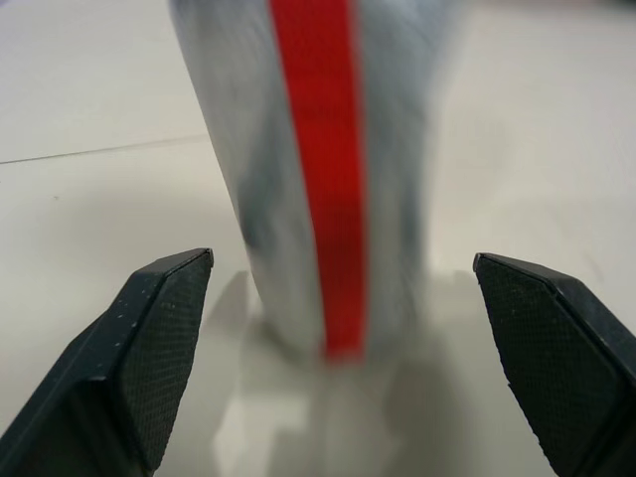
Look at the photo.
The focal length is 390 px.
Report the depth value at the jar seen at (328, 169). Answer in centimetres. Digits only.
6.4
What's the distance from my viewpoint to the surface at (307, 180) in centimetres? Digits only.
6.4
Of the surface at (397, 422) and the surface at (572, 290), which sits deeper in the scene?
surface at (397, 422)
Would you say the surface at (536, 282) sits under 3.5 cm away from the camera?
no
The surface at (266, 348) or the surface at (373, 274): which one is farther away from the camera?
surface at (266, 348)
How far is the surface at (317, 401) from where the picture was taken in centimetres? Digits only.
10.1
dist the surface at (536, 282) to the jar seen at (328, 169) in centimetres? Digits only.
4.7
How far off is the surface at (266, 348) from the surface at (397, 422) in centimetres? Digits only.
4.0
